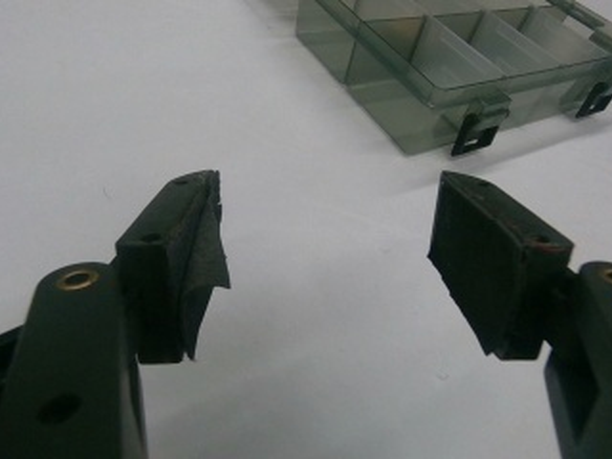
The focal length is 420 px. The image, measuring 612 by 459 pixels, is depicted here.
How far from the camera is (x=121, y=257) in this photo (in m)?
0.07

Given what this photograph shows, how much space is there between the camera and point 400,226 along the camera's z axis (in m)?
0.19

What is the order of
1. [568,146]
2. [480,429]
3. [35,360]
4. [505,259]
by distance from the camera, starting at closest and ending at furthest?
[35,360], [505,259], [480,429], [568,146]

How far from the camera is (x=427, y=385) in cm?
14.3

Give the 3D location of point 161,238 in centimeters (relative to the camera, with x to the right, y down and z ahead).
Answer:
(-2.7, 0.2, 7.6)

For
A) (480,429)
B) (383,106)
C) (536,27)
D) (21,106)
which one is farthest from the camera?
(536,27)

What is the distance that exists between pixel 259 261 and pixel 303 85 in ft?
0.41

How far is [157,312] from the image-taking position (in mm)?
79

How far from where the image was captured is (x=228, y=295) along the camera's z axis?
14.9cm

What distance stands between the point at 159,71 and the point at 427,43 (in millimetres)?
151

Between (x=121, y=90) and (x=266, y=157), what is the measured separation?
83 mm

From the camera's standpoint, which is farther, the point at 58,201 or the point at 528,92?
the point at 528,92

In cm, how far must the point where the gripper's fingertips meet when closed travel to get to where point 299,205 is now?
7.5

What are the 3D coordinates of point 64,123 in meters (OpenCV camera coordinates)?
(-0.109, -0.048, 0.186)

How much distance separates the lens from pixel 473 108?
20.3cm

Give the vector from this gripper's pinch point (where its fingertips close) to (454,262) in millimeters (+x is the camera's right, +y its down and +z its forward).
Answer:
(31, 13, -8)

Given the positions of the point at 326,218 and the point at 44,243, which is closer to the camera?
the point at 44,243

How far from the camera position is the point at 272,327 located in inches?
5.70

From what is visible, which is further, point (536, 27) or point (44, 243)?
point (536, 27)

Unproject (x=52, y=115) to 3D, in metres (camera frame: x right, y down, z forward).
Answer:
(-0.115, -0.052, 0.188)

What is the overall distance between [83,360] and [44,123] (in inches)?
6.51

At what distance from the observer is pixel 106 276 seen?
74 millimetres

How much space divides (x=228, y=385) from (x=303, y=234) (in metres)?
0.07

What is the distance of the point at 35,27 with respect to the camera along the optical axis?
226 mm

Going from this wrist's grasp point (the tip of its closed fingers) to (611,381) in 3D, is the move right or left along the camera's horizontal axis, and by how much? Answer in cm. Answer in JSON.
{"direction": "right", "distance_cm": 3.7}

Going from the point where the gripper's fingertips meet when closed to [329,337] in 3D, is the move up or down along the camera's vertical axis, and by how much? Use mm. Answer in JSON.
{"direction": "down", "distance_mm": 43}
